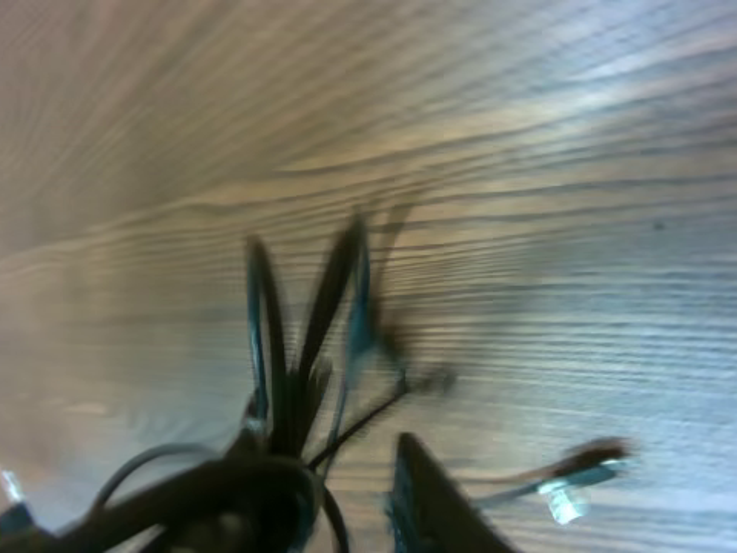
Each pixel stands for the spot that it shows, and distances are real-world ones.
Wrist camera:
From the spot at [461, 487] to the spot at [6, 264] it is four hundred sixty-seven millimetres.
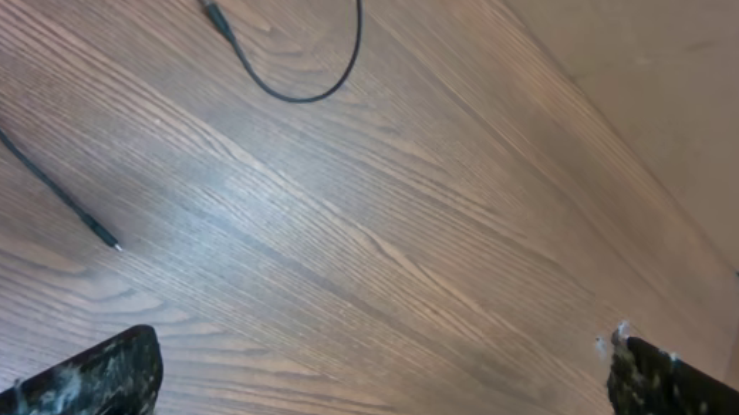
From the spot at [505, 326] to the spot at [427, 162] it is two hundred sixty-two millimetres.
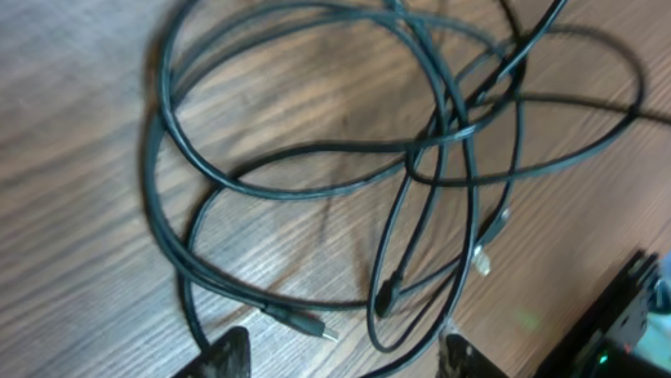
From the spot at [532, 252] to the spot at [292, 110] it is two hundred forty-four millimetres.
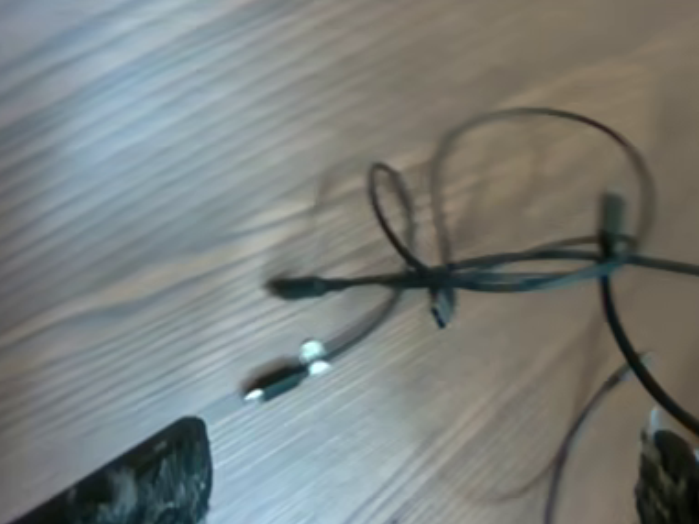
From the spot at [279, 491] to the spot at [35, 464] it is one hundred thirteen millimetres.
